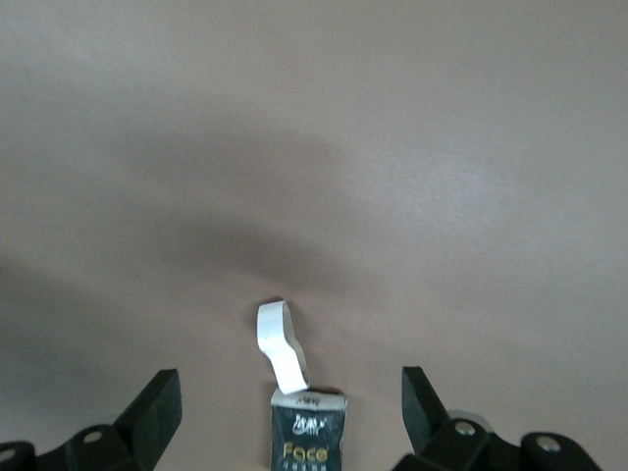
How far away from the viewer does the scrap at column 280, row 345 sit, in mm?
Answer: 251 mm.
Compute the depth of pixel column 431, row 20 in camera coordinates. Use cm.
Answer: 23.6 cm.
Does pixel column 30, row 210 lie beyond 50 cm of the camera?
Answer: No.
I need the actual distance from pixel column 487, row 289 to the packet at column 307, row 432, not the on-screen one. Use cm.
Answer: 16.0 cm.
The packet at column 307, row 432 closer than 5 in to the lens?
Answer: No.
